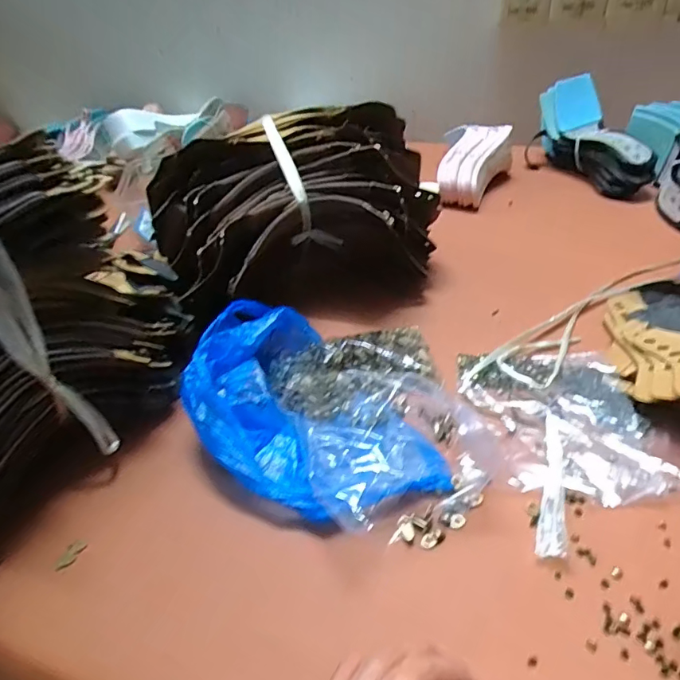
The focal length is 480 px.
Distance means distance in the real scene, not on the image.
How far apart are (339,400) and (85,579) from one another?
0.246 metres

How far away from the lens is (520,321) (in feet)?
1.742

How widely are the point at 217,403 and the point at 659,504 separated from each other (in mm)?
344

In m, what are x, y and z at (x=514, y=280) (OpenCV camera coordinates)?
(0.221, -0.075, 0.605)

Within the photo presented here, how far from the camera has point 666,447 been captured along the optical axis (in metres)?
0.377

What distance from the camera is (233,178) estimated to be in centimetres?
53.0

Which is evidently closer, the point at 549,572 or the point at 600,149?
the point at 549,572

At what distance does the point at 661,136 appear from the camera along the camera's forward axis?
0.689m

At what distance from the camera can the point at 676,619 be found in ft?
0.957

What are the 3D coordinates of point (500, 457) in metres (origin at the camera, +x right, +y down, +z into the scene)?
(0.130, 0.095, 0.386)

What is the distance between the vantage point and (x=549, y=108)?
77.9 cm

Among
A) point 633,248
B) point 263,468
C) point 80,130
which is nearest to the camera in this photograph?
point 263,468

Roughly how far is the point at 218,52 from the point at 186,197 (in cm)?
78.7

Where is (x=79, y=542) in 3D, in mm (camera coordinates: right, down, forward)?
(-202, 157, 370)

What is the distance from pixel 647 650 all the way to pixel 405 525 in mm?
156

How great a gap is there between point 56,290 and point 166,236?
17.8 centimetres

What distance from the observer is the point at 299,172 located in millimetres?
533

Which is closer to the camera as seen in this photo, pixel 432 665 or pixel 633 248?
pixel 432 665

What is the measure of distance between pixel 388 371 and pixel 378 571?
18.6 cm

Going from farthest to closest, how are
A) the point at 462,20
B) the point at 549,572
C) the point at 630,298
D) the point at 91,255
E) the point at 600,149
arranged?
the point at 462,20
the point at 600,149
the point at 630,298
the point at 91,255
the point at 549,572

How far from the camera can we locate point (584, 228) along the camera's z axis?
2.284 feet

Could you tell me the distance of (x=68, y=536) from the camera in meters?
0.373
